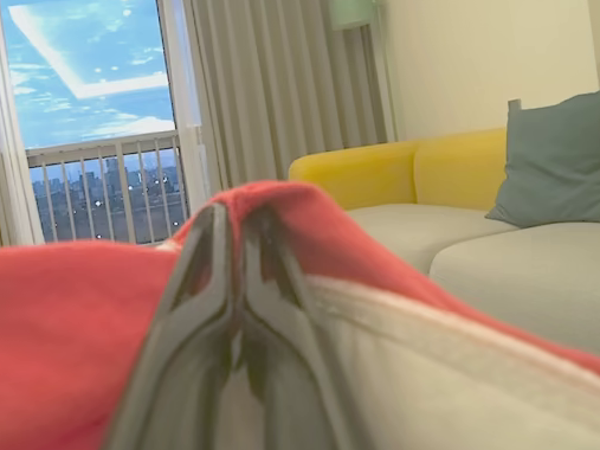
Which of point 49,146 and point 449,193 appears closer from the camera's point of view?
point 449,193

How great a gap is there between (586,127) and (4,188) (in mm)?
3032

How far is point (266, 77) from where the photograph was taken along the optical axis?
147.78 inches

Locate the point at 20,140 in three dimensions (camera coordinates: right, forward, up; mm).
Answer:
(-1753, 3467, 525)

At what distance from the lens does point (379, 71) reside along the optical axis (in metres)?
3.945

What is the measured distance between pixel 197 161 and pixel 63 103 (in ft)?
3.111

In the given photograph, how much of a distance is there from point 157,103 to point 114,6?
2.319ft

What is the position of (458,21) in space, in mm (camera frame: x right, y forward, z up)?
(822, 2979, 1059)

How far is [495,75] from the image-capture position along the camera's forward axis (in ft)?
9.165

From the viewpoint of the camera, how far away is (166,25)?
11.856 ft

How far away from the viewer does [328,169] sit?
2954 mm

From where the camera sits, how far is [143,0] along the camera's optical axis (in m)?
3.666

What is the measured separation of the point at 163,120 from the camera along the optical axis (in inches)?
148.75

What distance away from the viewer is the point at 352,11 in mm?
3689

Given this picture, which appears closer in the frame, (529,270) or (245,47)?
(529,270)

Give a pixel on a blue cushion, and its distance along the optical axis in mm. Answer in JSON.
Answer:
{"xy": [560, 153], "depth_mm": 1868}

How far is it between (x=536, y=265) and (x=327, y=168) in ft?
5.334

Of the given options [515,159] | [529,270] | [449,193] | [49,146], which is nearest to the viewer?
[529,270]
